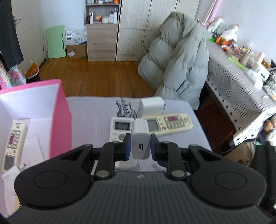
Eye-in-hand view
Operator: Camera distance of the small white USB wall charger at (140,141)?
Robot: 133 mm
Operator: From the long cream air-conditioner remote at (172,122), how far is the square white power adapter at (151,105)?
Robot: 74 mm
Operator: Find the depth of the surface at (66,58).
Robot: 1893 mm
